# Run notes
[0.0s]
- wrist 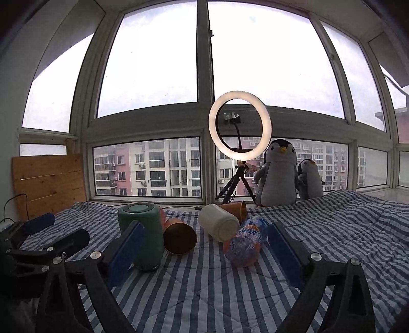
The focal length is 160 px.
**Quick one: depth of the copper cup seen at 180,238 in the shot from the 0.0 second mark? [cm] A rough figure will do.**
33 centimetres

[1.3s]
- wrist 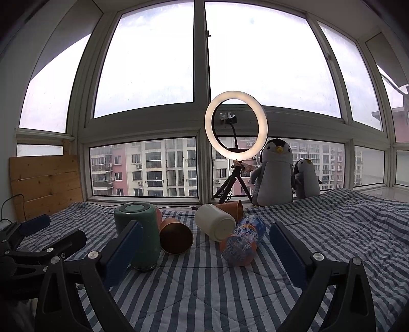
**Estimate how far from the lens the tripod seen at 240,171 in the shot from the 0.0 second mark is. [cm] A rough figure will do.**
60 centimetres

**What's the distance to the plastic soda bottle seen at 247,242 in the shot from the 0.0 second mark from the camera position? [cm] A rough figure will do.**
25 centimetres

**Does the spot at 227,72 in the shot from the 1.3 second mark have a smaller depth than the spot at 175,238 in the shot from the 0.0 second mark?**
No

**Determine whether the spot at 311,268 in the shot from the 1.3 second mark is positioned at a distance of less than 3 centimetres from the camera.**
No

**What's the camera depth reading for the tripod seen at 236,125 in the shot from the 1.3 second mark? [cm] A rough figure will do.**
62 centimetres

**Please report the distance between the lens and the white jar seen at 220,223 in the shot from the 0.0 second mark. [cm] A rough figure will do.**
34 centimetres

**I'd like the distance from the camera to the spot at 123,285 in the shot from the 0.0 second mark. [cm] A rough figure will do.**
19 centimetres

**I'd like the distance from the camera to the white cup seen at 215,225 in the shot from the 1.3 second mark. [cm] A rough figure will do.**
34 centimetres

